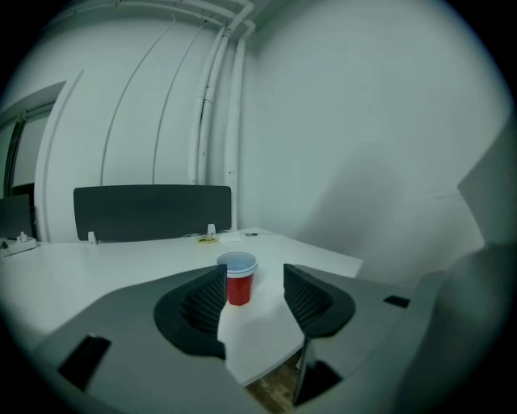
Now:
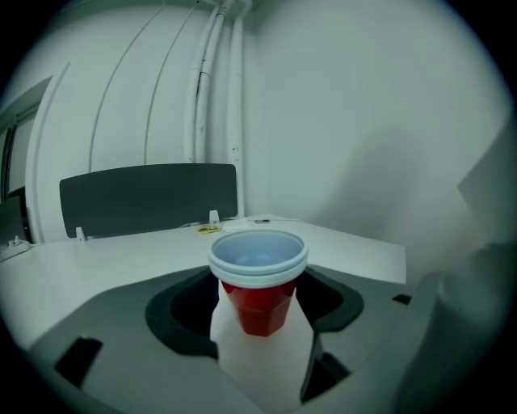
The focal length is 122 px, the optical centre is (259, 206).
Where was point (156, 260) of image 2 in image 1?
[167, 263]
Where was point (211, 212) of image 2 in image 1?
[209, 225]
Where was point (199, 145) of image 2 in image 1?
[201, 168]
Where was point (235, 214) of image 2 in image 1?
[229, 227]
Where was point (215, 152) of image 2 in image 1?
[214, 173]
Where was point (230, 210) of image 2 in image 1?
[225, 224]
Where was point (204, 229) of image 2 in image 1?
[203, 239]
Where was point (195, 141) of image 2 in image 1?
[198, 165]
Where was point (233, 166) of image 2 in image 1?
[229, 188]
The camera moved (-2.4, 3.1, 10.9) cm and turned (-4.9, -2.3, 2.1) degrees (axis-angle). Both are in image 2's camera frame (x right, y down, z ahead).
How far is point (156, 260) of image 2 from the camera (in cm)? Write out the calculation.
In image 1: (167, 263)
Lens distortion: too large to triangulate
Depth: about 22.0 cm
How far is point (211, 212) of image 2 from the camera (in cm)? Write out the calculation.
In image 1: (209, 225)
Lens distortion: small
Corrected for the turn = (209, 225) rotated by (4.9, 2.3, -2.1) degrees = (216, 216)
Shift in x = 216 - 211 = 5 px, too small to triangulate
Depth: about 49.3 cm
